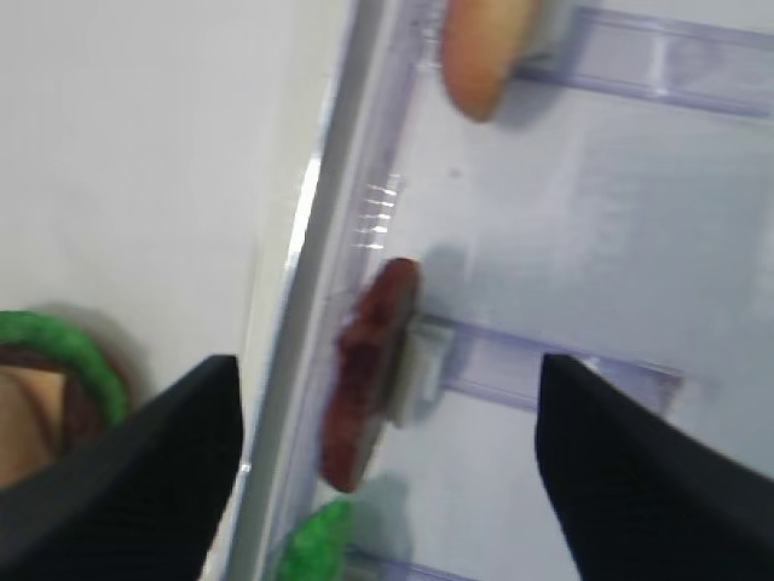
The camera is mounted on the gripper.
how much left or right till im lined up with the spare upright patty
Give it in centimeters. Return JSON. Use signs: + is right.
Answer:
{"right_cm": -0.6}
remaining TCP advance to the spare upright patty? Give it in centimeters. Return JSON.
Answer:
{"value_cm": 6.6}
